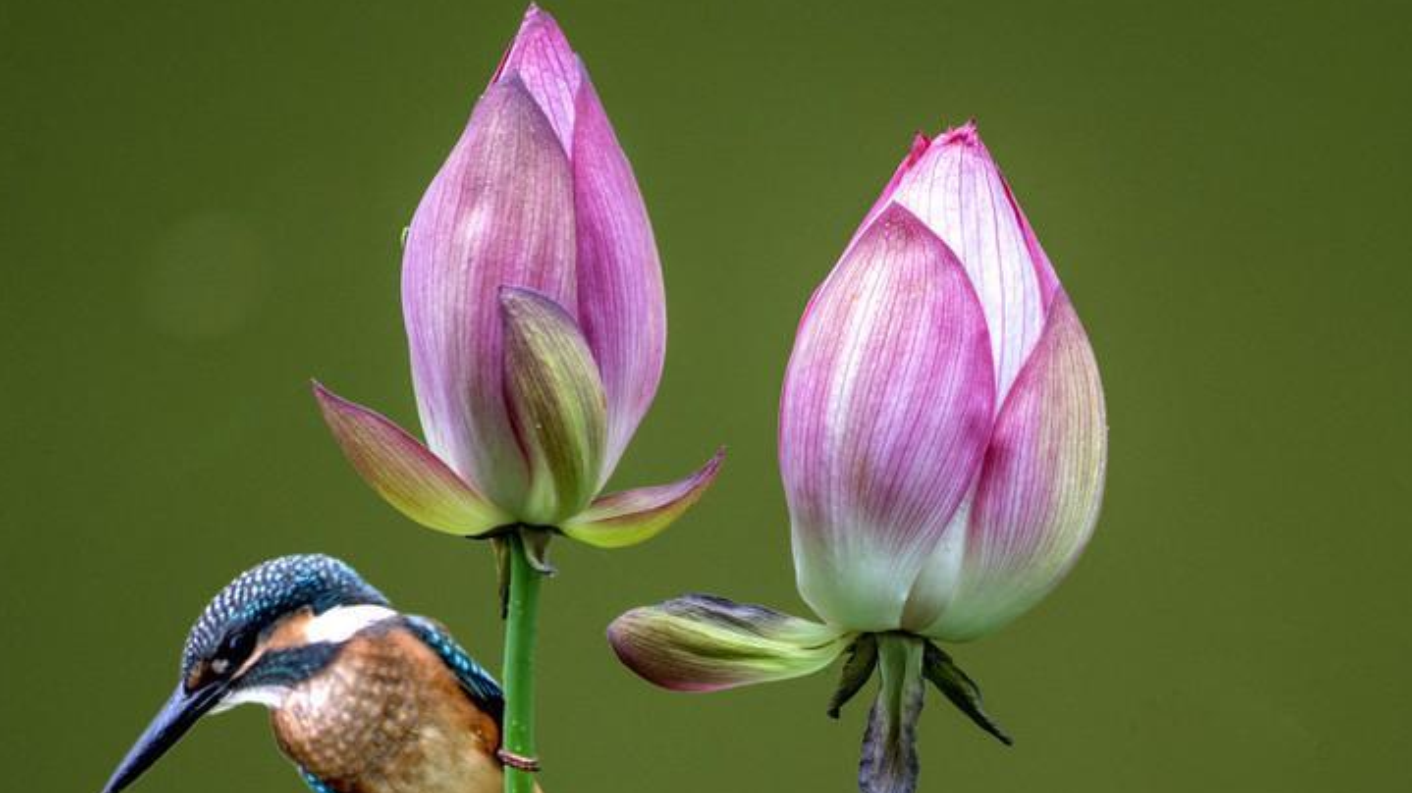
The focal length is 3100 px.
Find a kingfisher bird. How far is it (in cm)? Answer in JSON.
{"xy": [366, 725], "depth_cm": 64.1}
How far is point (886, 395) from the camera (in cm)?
55.8
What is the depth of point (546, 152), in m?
0.57
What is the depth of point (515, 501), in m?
0.58
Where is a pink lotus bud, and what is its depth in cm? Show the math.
Location: (529, 320)
Edges: (509, 523), (546, 18)
Apparent size = sqrt((546 - 509)**2 + (523 - 18)**2) = 506 px
Real size ~ 9.4 cm
Depth = focal length * real size / apparent size = 3100 * 9.4 / 506 = 57.6 cm
